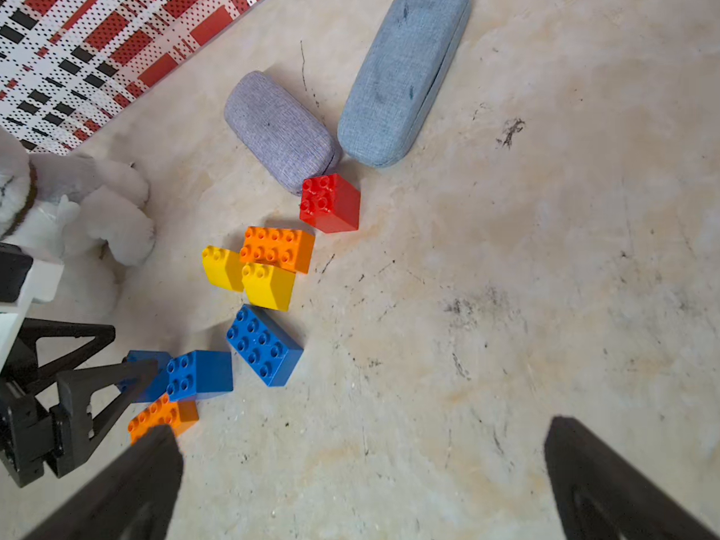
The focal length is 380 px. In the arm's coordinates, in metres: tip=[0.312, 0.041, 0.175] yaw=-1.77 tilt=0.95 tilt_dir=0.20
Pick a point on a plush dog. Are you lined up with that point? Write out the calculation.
Plush dog: pixel (56, 204)
Where the gripper would land if lowered vertically: (494, 425)
Offset right in the image ≈ -0.365 m
Offset up in the image ≈ 0.172 m
Image right, in the arm's axes = (cos(yaw), sin(yaw)) = (cos(-1.77), sin(-1.77)) = (-0.198, -0.980)
Image up, in the arm's axes = (-sin(yaw), cos(yaw)) = (0.980, -0.198)
Move = offset right * image right + offset up * image up = -0.365 * (-0.198, -0.980) + 0.172 * (0.980, -0.198) = (0.241, 0.324) m
Goal = tip + move = (0.312, 0.041) + (0.241, 0.324) = (0.553, 0.365) m
Distance to move = sqrt(0.241^2 + 0.324^2) = 0.404 m
Lined up (within 0.02 m)? 0.404 >= 0.02, so no
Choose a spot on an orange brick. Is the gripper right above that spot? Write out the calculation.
Orange brick: pixel (281, 249)
Where the gripper would land if lowered vertically: (494, 425)
Offset right in the image ≈ -0.155 m
Offset up in the image ≈ 0.123 m
Image right, in the arm's axes = (cos(yaw), sin(yaw)) = (cos(-1.77), sin(-1.77)) = (-0.198, -0.980)
Image up, in the arm's axes = (-sin(yaw), cos(yaw)) = (0.980, -0.198)
Move = offset right * image right + offset up * image up = -0.155 * (-0.198, -0.980) + 0.123 * (0.980, -0.198) = (0.151, 0.128) m
Goal = tip + move = (0.312, 0.041) + (0.151, 0.128) = (0.463, 0.169) m
Distance to move = sqrt(0.151^2 + 0.128^2) = 0.198 m
Lined up (within 0.02 m)? 0.198 >= 0.02, so no
